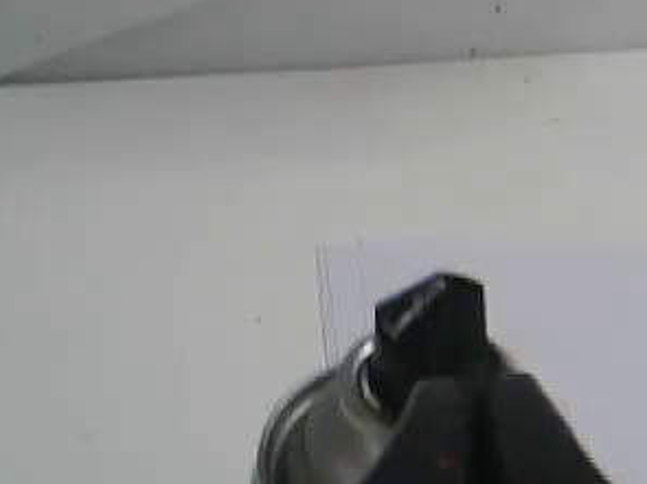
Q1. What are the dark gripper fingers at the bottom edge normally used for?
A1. Grasping and holding objects

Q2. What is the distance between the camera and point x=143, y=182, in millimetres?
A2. Roughly 515 mm

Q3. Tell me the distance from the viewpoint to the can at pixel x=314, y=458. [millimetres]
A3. Roughly 183 mm

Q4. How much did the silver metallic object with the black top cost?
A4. The photo can't show what it cost.

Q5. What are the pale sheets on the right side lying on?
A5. A white surface

